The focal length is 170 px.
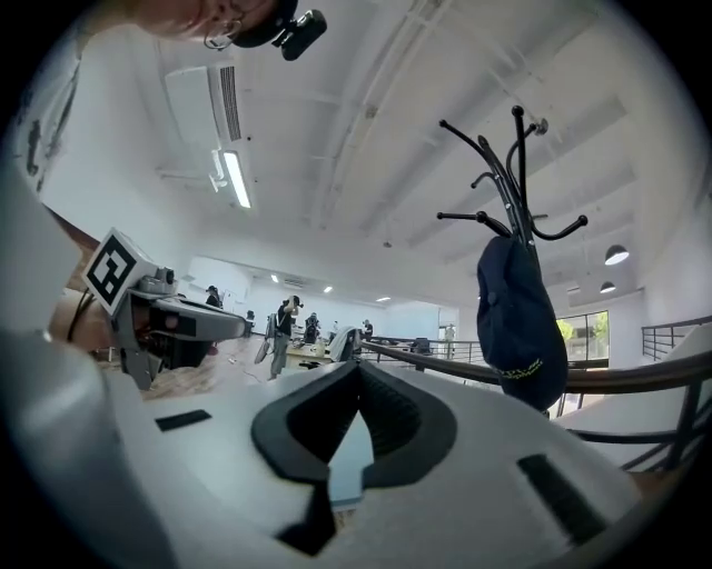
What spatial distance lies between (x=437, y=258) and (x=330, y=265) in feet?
11.188

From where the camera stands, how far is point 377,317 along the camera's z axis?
18.096 feet

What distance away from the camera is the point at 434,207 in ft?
10.613

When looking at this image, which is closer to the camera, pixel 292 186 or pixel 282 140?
pixel 282 140

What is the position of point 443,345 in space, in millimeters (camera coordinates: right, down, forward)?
(2915, 2137, 5045)

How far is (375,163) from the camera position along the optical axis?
2.442 m

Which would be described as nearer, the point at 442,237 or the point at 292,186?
the point at 292,186

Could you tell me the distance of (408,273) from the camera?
4.807 m

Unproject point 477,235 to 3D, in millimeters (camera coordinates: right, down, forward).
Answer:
(3120, -1185, 3676)

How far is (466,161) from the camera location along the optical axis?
6.836ft

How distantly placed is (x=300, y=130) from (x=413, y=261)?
425.0cm

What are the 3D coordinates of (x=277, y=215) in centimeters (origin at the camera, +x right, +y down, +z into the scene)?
(-192.4, -162.8, 375.5)

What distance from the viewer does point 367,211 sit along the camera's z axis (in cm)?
364.4

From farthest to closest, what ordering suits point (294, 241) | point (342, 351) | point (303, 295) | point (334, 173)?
1. point (303, 295)
2. point (294, 241)
3. point (334, 173)
4. point (342, 351)

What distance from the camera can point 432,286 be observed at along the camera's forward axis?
496.9 cm

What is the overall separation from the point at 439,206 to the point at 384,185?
4.299 ft

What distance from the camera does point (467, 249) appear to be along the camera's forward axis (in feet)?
14.044

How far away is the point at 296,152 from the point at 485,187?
3.378 metres

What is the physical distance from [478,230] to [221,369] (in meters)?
6.380

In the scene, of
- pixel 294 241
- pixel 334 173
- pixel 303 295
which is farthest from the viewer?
pixel 303 295

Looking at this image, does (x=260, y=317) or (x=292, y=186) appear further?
(x=260, y=317)

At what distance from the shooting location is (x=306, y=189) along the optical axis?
116.72 inches

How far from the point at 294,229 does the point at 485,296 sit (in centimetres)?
433.8
